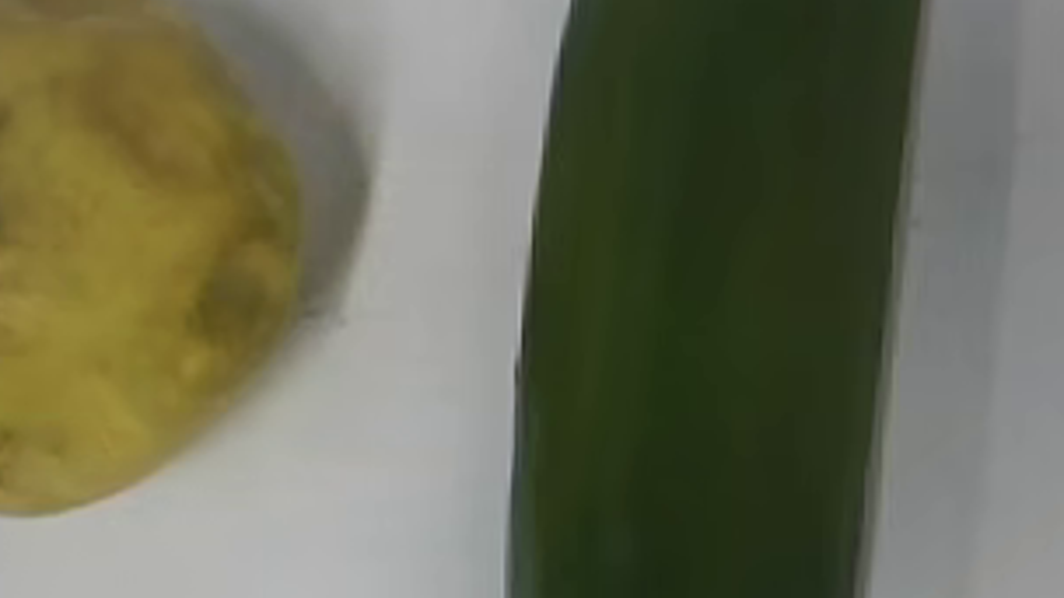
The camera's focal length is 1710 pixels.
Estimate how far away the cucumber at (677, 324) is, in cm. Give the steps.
Real span ≈ 4.8 cm
Opposite edges: (523, 307), (891, 348)
Span in pixels = √((891 - 523)² + (348 - 307)²) = 370 px
Depth = focal length · real span / span in pixels = 1710 · 4.8 / 370 = 22.2 cm
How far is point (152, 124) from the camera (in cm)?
20.6
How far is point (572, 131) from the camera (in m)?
0.218
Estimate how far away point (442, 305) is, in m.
0.252
